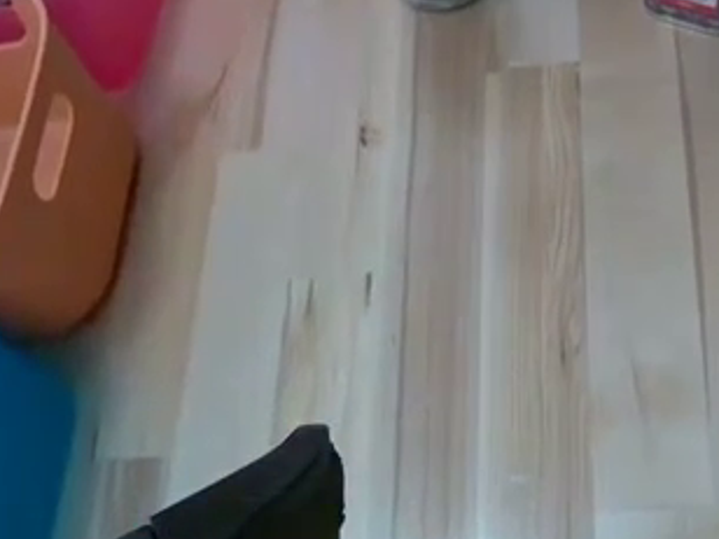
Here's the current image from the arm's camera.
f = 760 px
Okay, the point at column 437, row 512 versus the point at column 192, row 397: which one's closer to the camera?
The point at column 437, row 512.
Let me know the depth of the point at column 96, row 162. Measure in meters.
Maybe 0.371 m.
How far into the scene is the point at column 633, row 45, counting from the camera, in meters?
It's about 0.339 m away.
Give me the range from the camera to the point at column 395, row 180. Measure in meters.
I'd estimate 0.353 m.
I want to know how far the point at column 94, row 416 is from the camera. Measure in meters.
About 0.356 m.
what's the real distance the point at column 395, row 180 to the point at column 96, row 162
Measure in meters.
That's roughly 0.133 m.
